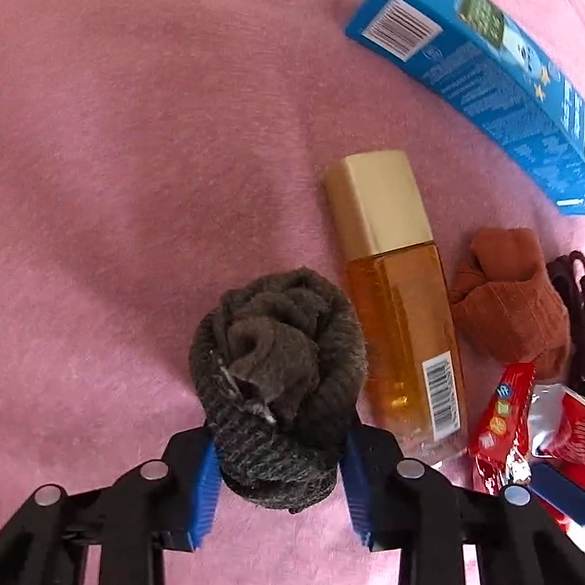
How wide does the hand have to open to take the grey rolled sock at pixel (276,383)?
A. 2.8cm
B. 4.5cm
B.
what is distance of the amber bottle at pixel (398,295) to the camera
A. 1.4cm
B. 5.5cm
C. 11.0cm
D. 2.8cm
C.
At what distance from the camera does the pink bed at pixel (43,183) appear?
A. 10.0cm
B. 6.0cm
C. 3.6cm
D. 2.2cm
A.
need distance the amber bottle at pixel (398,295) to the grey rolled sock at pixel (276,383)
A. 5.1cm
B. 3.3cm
A.
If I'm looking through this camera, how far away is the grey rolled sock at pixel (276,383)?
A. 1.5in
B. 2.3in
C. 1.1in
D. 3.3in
D.
